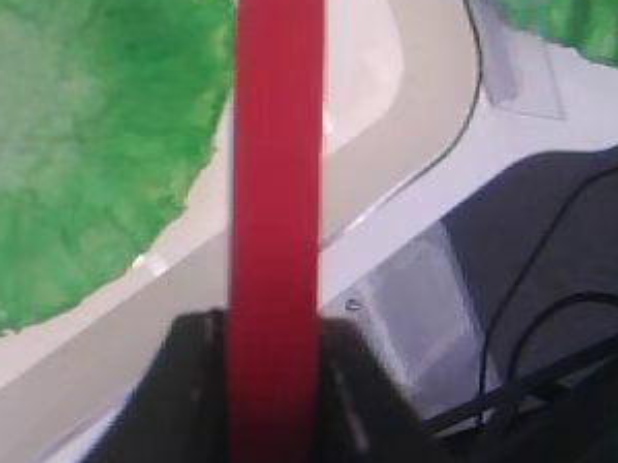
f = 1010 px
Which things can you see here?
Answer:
A red strip, ruffled green pieces, a pale surface with a beige band, clear plastic or tape, black cables and dark gripper parts.
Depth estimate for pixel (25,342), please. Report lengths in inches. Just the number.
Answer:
10.6
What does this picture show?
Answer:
It shows a close-up view past a red strip toward a pale surface with leafy-looking green pieces, with black cables off to one side.
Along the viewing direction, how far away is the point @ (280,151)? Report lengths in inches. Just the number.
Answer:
3.6
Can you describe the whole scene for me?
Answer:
A red strip runs up the middle of the view, close to the camera and slightly blurred, with dark gripper parts at the bottom. Behind it is a pale surface with a beige band, a large ruffled green piece on the left and a bit more green at the top right. Dark material and black cables fill the lower right, next to some clear plastic or tape.
